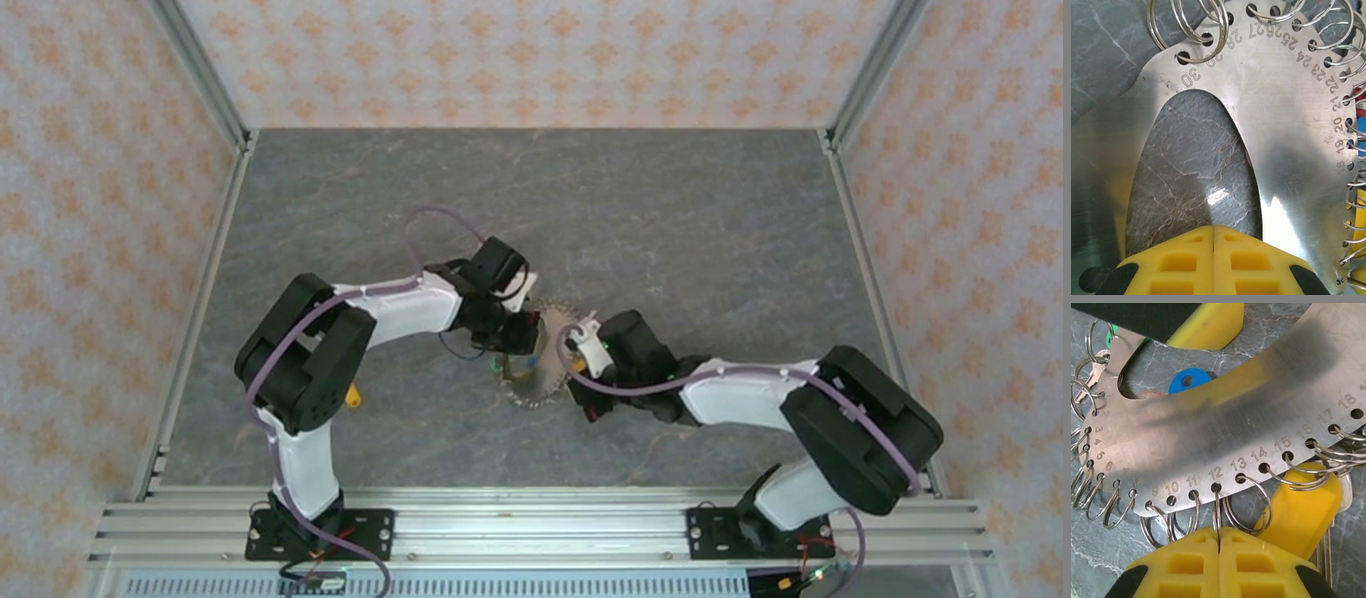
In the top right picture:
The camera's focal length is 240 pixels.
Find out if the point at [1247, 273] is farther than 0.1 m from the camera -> No
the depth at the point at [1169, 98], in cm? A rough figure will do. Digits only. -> 8
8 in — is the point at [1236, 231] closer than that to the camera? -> Yes
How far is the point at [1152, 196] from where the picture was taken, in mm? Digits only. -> 81
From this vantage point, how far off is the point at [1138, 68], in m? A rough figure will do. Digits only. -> 0.07
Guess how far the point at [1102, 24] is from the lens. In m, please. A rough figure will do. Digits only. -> 0.07
